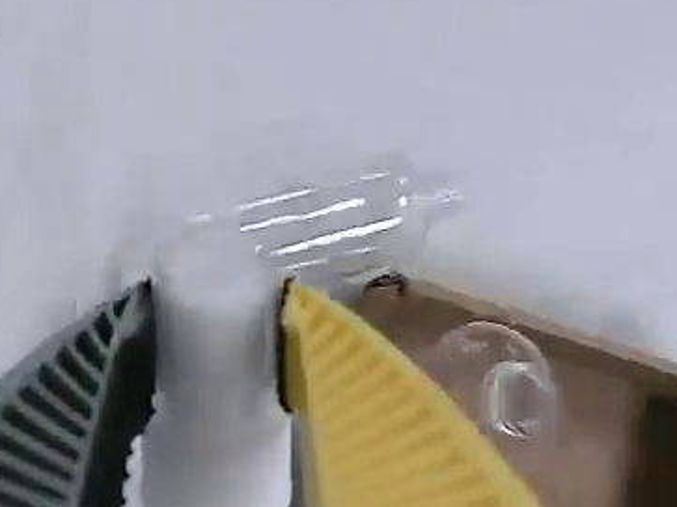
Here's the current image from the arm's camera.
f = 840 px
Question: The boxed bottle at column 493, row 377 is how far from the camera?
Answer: 36.4 centimeters.

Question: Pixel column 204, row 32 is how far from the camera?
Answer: 33.9 centimeters.

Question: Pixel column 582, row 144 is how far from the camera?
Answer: 38.5 centimeters.

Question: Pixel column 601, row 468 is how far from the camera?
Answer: 37.3 centimeters.

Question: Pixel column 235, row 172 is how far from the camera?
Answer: 33.7 centimeters.

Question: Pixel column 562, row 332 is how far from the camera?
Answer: 34.0 centimeters.

